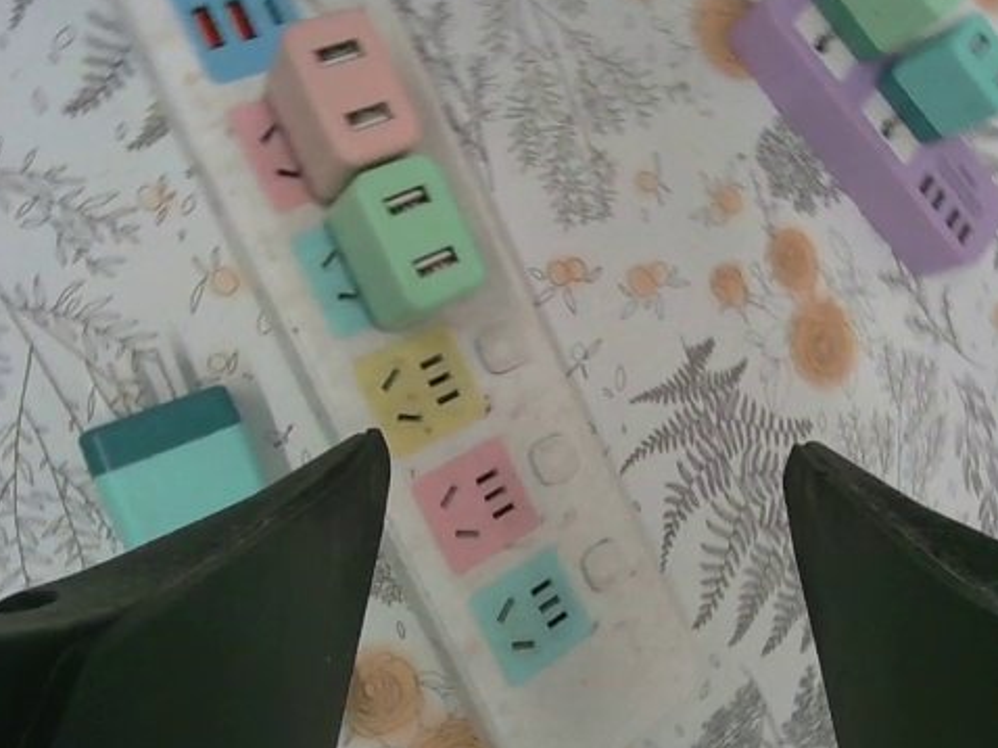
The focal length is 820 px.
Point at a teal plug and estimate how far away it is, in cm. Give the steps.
Position in the image: (397, 226)
Endpoints: (371, 170), (436, 310)
Span in the image = √((436 - 371)² + (310 - 170)²) = 154 px
Physical span ≈ 4.1 cm
Depth = focal length × physical span / span in the image = 820 × 4.1 / 154 = 21.8 cm
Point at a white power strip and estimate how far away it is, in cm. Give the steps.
Position in the image: (564, 696)
Endpoints: (305, 388), (523, 283)
Span in the image = √((523 - 305)² + (388 - 283)²) = 242 px
Physical span ≈ 7.9 cm
Depth = focal length × physical span / span in the image = 820 × 7.9 / 242 = 26.8 cm
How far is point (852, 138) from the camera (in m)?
0.369
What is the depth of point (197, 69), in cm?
24.2
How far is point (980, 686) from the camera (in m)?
0.074
